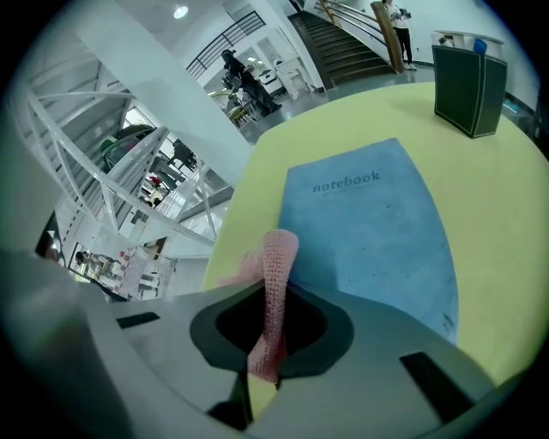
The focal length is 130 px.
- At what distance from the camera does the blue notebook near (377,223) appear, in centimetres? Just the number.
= 9.1
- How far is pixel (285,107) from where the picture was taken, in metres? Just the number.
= 2.017
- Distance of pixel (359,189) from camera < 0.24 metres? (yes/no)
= Yes.
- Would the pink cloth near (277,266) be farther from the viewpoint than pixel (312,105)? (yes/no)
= No.
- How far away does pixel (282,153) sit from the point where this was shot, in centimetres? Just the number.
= 24.5
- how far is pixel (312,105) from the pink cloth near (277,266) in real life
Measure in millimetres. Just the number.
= 2161
